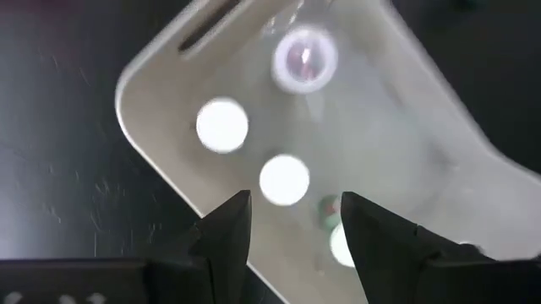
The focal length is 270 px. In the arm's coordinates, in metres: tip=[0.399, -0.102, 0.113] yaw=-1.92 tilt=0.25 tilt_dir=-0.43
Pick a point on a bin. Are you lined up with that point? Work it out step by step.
Bin: pixel (397, 143)
Spot straight below the gripper: (290, 181)
Offset right in the image ≈ 0.085 m
Offset up in the image ≈ 0.017 m
Image right, in the arm's axes = (cos(yaw), sin(yaw)) = (cos(-1.92), sin(-1.92)) = (-0.342, -0.940)
Image up, in the arm's axes = (-sin(yaw), cos(yaw)) = (0.940, -0.342)
Move = offset right × image right + offset up × image up = 0.085 × (-0.342, -0.940) + 0.017 × (0.940, -0.342) = (-0.013, -0.086) m
Target = tip + move = (0.399, -0.102) + (-0.013, -0.086) = (0.386, -0.188) m
Length of the move = √((-0.013)² + (-0.086)²) = 0.087 m
Lined up (within 0.02 m)? 0.087 ≥ 0.02, so no
